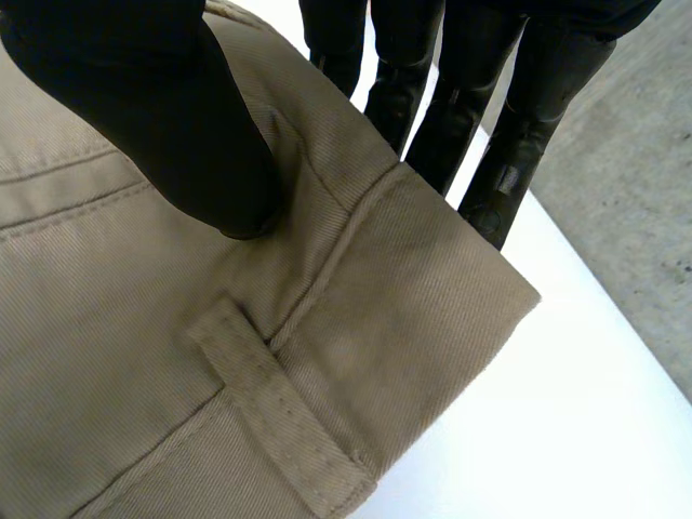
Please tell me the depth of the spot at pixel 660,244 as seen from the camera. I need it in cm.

45.1

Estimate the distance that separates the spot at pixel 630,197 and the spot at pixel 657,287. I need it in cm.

10.1

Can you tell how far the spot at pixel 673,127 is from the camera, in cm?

43.6

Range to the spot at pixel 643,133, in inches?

17.9

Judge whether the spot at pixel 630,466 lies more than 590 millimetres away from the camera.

No.

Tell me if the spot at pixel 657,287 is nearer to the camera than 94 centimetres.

Yes.

